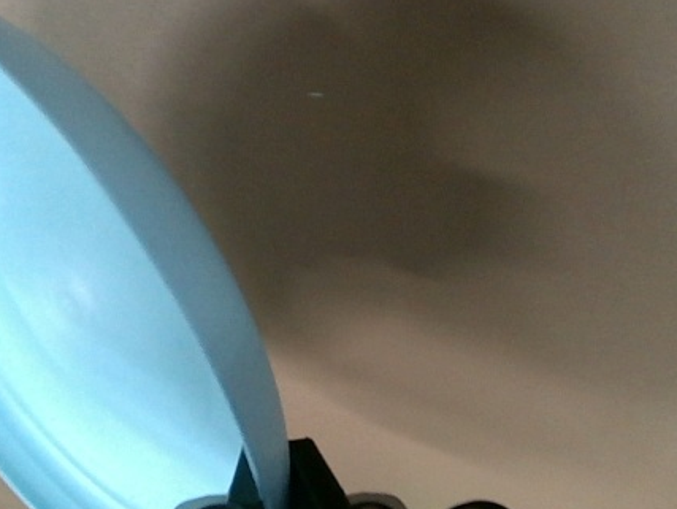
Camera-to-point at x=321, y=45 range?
20.0 cm.
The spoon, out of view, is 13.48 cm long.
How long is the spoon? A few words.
13.48 cm long
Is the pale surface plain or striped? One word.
Plain
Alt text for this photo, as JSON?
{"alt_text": "A light blue, round-edged object at the left, with a soft dark shadow on a beige surface and black gripper parts at the bottom edge."}
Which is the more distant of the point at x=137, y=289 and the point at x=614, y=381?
The point at x=614, y=381.
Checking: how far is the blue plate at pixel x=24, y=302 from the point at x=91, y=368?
3.4 cm.
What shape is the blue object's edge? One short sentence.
Its edge is a smooth curve.
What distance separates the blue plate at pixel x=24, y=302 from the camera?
21.5 cm.
